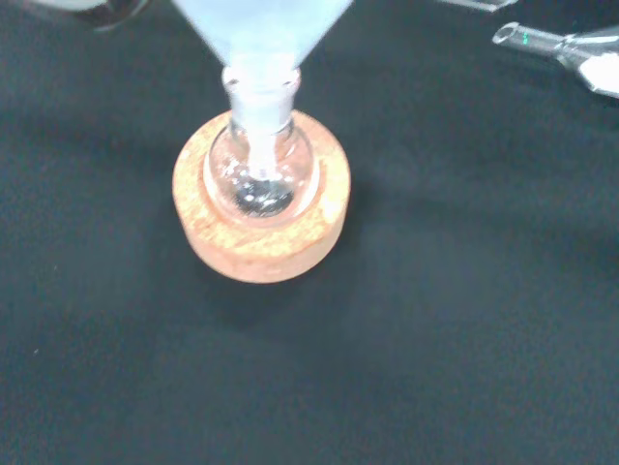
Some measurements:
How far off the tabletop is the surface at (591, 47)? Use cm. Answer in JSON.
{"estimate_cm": 1.7}

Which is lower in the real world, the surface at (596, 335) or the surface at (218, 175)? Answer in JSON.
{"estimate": "surface at (596, 335)"}

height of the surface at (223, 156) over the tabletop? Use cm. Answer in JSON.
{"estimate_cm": 4.5}

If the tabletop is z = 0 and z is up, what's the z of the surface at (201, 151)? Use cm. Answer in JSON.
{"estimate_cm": 2.9}

